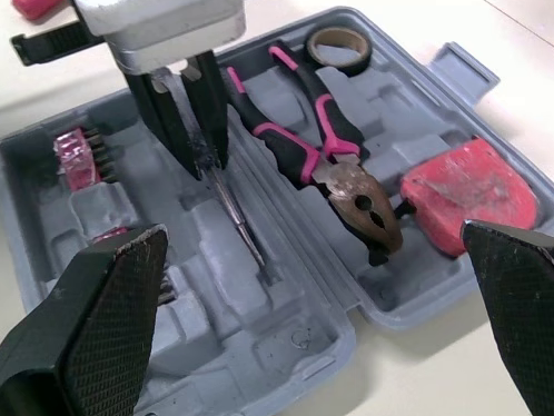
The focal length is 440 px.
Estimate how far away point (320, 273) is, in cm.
19.8
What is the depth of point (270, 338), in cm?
19.0
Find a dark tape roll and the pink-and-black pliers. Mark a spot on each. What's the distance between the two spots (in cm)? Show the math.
Dark tape roll: at (336, 37), depth: about 28.9 cm
Pink-and-black pliers: at (356, 195), depth: about 21.8 cm
Offset across the image: about 10.7 cm
Depth offset = 28.9 - 21.8 = 7.1 cm
Distance = sqrt(offset across the image^2 + depth offset^2) = sqrt(10.7^2 + 7.1^2) = 12.8 cm
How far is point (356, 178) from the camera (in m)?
0.223
